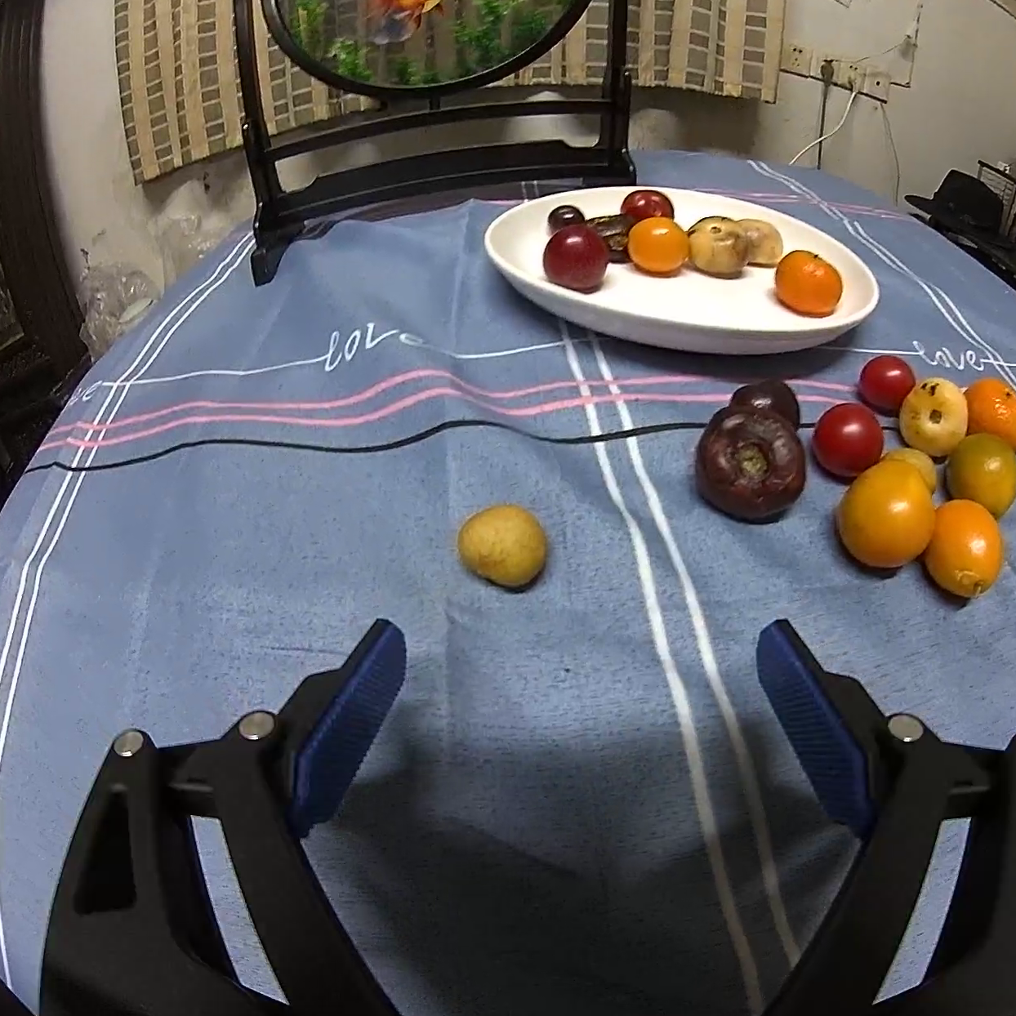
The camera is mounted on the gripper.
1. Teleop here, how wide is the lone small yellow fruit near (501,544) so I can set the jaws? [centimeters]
My estimate is 2.9 cm.
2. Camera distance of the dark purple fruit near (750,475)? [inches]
The depth is 6.7 in.
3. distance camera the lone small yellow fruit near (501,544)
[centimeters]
It's roughly 14.9 cm from the lens.
